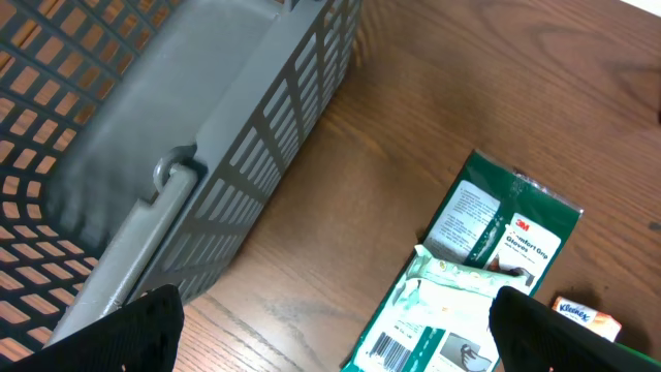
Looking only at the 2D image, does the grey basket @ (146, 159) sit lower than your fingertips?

no

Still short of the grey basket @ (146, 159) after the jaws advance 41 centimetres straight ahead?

no

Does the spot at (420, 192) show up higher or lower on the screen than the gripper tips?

higher

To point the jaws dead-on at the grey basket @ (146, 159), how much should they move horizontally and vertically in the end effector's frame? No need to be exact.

left: 22 centimetres / down: 7 centimetres

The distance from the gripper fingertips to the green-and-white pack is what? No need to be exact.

35 centimetres

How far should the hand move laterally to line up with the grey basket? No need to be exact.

left: 22 centimetres

